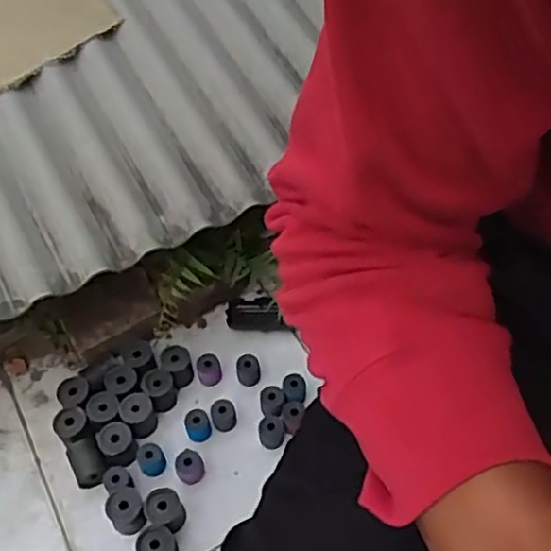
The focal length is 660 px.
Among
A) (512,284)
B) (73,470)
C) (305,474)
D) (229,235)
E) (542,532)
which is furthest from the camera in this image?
(229,235)

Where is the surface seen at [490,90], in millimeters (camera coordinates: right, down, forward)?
(83, -72, 256)

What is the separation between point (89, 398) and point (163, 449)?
121mm

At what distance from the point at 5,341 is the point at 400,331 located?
0.84 meters

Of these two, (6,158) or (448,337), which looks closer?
(448,337)

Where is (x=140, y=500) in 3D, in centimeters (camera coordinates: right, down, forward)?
(-16.5, 27.5, 81.6)

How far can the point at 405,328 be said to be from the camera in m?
0.31

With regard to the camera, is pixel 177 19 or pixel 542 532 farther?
pixel 177 19

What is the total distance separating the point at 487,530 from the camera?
0.25 metres

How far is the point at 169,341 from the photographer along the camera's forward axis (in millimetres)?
1011

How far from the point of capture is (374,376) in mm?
305

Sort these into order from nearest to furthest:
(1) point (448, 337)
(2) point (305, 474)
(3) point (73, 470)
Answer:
(1) point (448, 337)
(2) point (305, 474)
(3) point (73, 470)

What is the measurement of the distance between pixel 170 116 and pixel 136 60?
0.12 metres

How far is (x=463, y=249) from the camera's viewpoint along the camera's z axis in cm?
35.6

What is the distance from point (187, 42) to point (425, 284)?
860mm

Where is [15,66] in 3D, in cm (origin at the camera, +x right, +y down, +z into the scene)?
(-40.2, -32.4, 104.0)

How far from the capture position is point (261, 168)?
98.8 centimetres

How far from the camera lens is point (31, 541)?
837 millimetres

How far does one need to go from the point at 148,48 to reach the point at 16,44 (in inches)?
8.19

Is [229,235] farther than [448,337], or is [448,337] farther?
[229,235]

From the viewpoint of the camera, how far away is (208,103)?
1.02m

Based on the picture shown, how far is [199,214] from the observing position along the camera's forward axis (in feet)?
3.06

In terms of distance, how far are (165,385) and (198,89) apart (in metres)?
0.46
